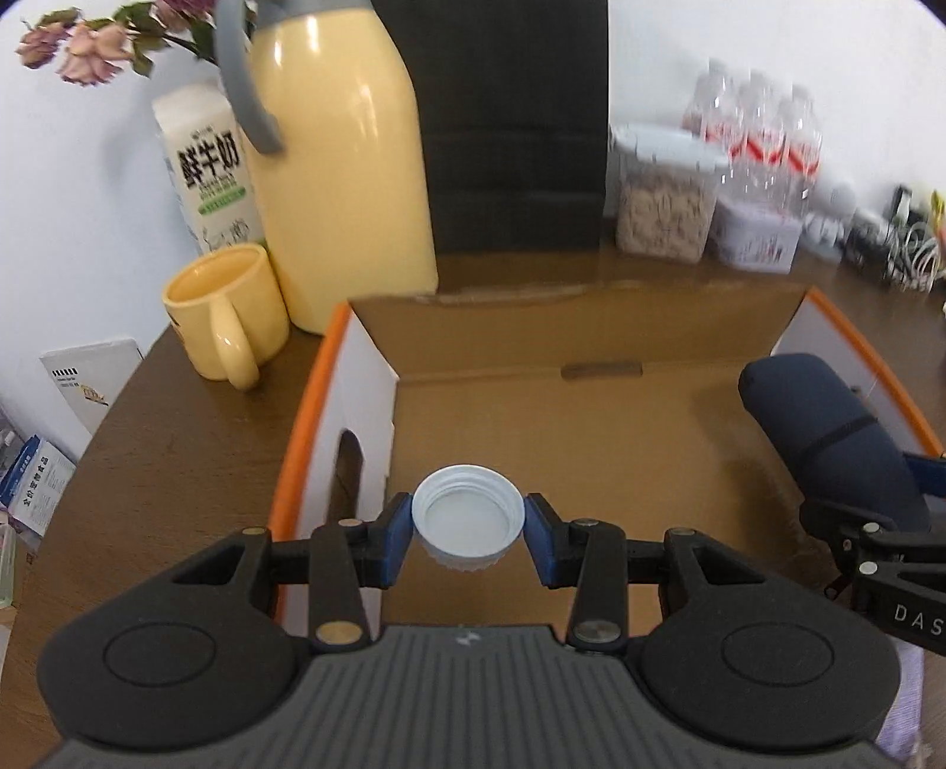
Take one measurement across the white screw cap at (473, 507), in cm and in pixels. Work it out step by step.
Actual size ≈ 3.3 cm
Endpoints: (428, 550), (506, 477)
Size in the image = √((506 − 428)² + (550 − 477)²) = 107 px
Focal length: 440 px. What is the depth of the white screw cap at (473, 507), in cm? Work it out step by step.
Distance from the camera = focal length × actual size ÷ size in the image = 440 × 3.3 ÷ 107 = 13.6 cm
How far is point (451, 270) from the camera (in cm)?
42.1
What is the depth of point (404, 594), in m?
0.196
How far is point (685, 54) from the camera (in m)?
0.358
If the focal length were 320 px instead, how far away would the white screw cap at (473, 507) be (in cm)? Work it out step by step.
Distance from the camera = focal length × actual size ÷ size in the image = 320 × 3.3 ÷ 107 = 9.9 cm
